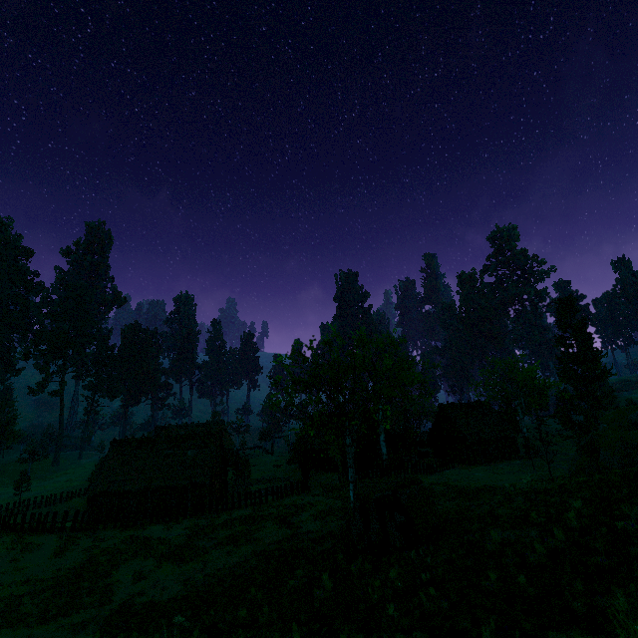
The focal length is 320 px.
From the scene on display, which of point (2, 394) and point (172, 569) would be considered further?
point (2, 394)

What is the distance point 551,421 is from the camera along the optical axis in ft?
240

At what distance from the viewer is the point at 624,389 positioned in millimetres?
76938

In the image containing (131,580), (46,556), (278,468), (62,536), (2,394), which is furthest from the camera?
(2,394)

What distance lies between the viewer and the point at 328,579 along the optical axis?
1009 cm

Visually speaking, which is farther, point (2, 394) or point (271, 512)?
point (2, 394)

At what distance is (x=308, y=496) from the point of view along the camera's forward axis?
28.5 metres

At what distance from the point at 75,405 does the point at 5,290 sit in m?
29.6

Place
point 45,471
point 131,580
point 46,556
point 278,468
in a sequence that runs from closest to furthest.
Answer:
point 131,580 < point 46,556 < point 278,468 < point 45,471

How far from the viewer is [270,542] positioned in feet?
58.1

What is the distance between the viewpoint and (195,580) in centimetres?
1451

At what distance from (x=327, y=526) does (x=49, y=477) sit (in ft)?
195

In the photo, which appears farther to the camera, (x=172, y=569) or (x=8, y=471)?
(x=8, y=471)

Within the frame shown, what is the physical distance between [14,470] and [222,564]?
62277mm

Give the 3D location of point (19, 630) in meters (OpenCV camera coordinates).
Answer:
(-12.10, 12.58, 12.88)

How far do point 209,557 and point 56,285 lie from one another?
84.9 m

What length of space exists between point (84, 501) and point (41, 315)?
44.6 meters

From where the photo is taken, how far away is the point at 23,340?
72.2 m

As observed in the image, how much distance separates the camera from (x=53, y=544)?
20.0m

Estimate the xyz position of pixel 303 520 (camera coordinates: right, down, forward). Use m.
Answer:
(-1.02, 13.28, 20.98)

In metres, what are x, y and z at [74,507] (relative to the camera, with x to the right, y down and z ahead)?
(-28.19, 21.76, 36.75)

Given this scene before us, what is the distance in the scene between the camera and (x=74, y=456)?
6569cm

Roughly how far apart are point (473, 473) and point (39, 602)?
3874 cm
